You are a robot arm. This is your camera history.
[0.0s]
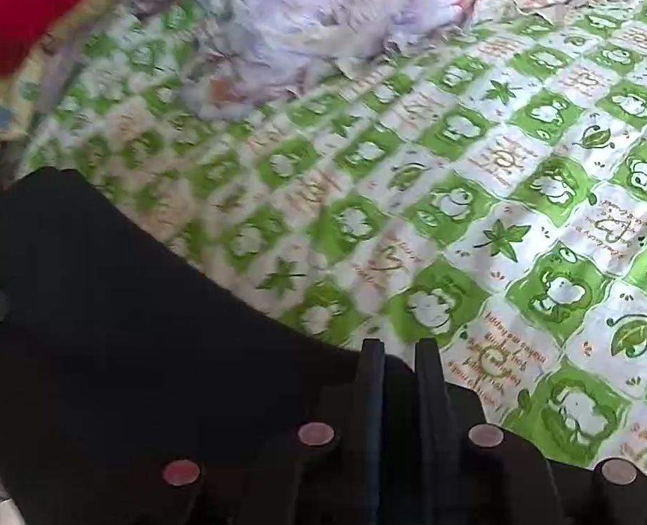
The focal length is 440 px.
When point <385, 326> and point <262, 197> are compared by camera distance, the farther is point <262, 197>.
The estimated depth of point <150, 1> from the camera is 0.394 metres.
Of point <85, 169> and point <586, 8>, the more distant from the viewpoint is point <85, 169>.
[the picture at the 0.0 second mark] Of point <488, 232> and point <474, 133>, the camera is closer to point <488, 232>.
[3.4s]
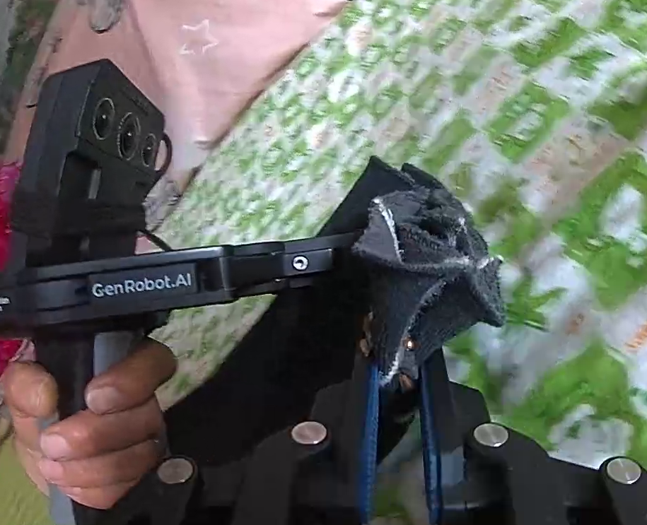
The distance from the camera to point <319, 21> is 0.533 metres.
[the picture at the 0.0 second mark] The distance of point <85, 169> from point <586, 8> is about 0.510 metres.
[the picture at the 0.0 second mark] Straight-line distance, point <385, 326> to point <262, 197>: 0.138 metres.
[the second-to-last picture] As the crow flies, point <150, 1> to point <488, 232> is 0.432 metres.
